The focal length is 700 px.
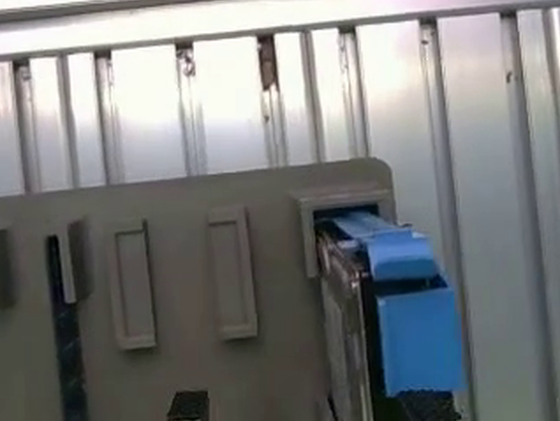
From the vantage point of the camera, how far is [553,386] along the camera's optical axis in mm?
350

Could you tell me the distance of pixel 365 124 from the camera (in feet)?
1.11

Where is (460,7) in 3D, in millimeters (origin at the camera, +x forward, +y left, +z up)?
(337, -88, 99)

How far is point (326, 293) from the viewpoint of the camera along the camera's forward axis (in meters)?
0.29

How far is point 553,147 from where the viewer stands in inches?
13.50

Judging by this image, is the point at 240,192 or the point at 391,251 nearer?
the point at 391,251

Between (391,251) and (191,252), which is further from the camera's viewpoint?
(191,252)

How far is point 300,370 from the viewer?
1.098 feet

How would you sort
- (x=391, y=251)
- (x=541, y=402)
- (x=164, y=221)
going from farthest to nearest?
(x=541, y=402)
(x=164, y=221)
(x=391, y=251)

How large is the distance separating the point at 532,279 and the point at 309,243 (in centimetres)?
12.4

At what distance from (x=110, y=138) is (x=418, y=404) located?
0.23 m

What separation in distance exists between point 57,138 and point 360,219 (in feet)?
0.51

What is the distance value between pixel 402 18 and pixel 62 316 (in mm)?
212

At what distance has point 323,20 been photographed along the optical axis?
0.34 metres

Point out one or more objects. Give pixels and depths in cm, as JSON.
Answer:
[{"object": "disk", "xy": [379, 302], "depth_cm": 18.3}, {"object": "tray", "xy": [159, 233], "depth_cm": 32.9}]

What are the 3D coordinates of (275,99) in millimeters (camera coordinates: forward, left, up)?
(342, 2, 55)

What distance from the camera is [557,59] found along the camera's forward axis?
34.1cm

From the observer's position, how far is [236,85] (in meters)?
0.34
